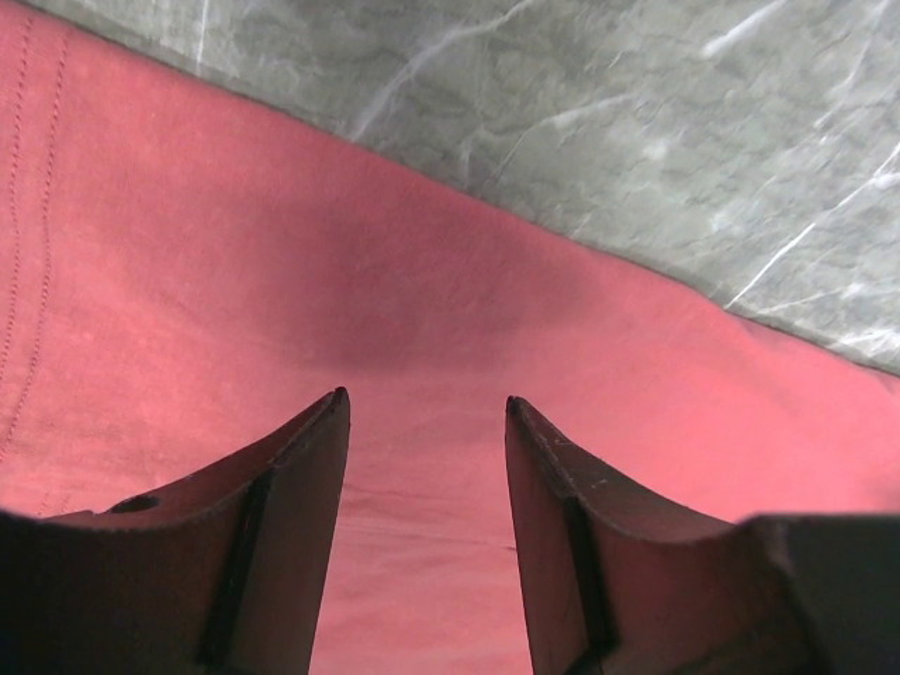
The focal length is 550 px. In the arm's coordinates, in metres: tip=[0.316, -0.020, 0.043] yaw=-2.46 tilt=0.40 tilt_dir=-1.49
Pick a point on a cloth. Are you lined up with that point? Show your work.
Cloth: at (214, 263)
Spot straight below the gripper: (405, 340)
Offset right in the image ≈ -0.052 m
Offset up in the image ≈ 0.032 m
Image right, in the arm's axes = (cos(yaw), sin(yaw)) = (cos(-2.46), sin(-2.46)) = (-0.777, -0.630)
Image up, in the arm's axes = (-sin(yaw), cos(yaw)) = (0.630, -0.777)
Move = offset right · image right + offset up · image up = -0.052 · (-0.777, -0.630) + 0.032 · (0.630, -0.777) = (0.061, 0.008) m
New position = tip + move = (0.316, -0.020) + (0.061, 0.008) = (0.377, -0.012) m
Distance to move = √(0.061² + 0.008²) = 0.062 m
Lined up (within 0.02 m)? 0.062 ≥ 0.02, so no
